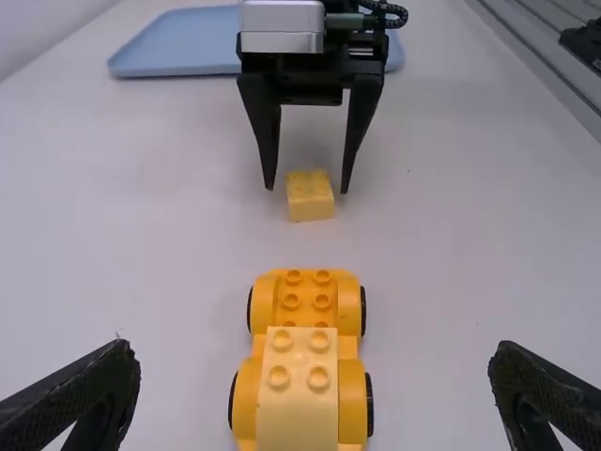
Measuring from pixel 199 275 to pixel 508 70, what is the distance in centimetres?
42.2

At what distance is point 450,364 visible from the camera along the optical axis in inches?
7.38

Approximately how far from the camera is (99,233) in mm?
265

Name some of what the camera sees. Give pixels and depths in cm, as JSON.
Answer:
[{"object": "pale yellow block", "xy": [299, 385], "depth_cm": 14.5}]

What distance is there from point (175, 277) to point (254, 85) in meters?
0.131

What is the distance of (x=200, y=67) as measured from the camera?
0.442 m

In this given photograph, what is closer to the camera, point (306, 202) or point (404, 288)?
point (404, 288)

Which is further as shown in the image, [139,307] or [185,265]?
[185,265]

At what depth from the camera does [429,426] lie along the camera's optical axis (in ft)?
0.550

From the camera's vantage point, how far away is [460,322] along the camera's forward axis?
0.204 metres

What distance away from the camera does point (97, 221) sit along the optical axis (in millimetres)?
275

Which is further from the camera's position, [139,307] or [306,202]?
[306,202]

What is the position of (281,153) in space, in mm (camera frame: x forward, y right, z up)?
(327, -24, 67)

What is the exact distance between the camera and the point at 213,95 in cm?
41.3

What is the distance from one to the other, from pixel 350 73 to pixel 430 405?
19.2 centimetres

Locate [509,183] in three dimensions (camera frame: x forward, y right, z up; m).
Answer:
(0.286, 0.158, 0.036)

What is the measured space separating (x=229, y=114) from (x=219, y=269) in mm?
206

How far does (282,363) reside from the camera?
0.499 ft
